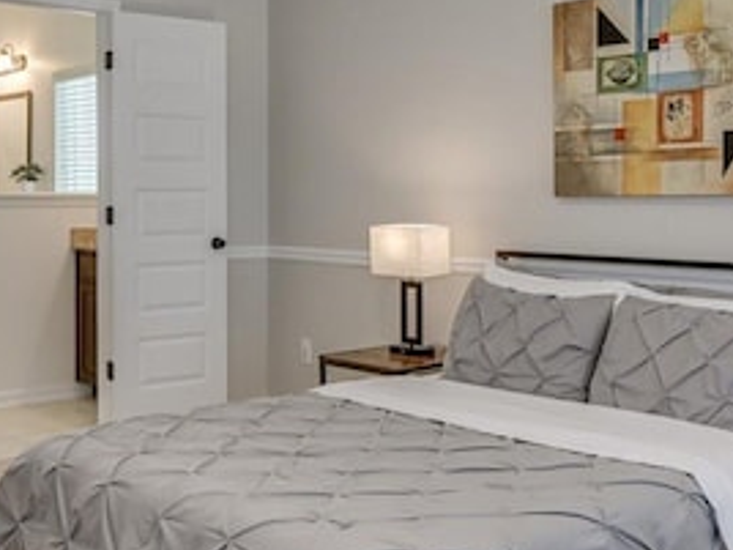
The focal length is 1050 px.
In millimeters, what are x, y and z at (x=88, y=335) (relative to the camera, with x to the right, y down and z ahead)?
(-1660, 349, 6406)

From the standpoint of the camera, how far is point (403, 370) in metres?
4.44

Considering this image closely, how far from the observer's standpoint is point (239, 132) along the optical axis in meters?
5.82

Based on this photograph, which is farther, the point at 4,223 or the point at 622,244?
the point at 4,223

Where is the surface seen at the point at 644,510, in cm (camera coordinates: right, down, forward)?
(65, 55, 249)

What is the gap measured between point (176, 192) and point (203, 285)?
0.51m

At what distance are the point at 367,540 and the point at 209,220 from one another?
11.6 feet

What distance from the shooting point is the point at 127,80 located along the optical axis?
16.9 feet

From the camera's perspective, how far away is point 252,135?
231 inches

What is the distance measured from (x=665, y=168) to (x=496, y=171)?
93 centimetres

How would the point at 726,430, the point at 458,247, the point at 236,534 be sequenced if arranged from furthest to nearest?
the point at 458,247 → the point at 726,430 → the point at 236,534

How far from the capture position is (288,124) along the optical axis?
579cm

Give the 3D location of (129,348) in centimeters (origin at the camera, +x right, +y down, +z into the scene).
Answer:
(-116, 35, 525)

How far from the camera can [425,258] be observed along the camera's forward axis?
4618mm

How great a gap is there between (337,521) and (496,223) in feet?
8.41

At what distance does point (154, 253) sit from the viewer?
531cm

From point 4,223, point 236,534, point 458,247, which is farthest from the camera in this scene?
point 4,223

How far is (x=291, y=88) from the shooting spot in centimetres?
575

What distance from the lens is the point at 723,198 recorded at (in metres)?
3.79

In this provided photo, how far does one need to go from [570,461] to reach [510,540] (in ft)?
2.15

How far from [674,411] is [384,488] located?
1145mm

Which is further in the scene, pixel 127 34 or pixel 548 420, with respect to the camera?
pixel 127 34
